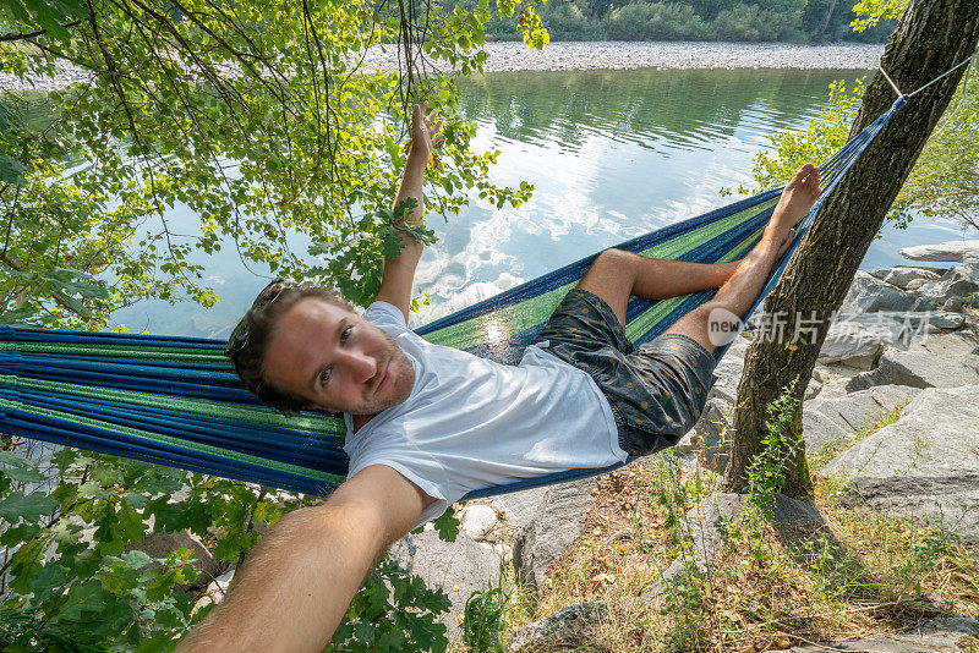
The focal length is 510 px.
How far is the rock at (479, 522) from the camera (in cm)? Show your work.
Endpoints: (460, 522), (497, 522)
Real size ~ 23.3 cm
Size in pixels = 497 - 460 = 37 px
Depth = focal length * real size / size in pixels = 510 * 23.3 / 37 = 321.2 cm
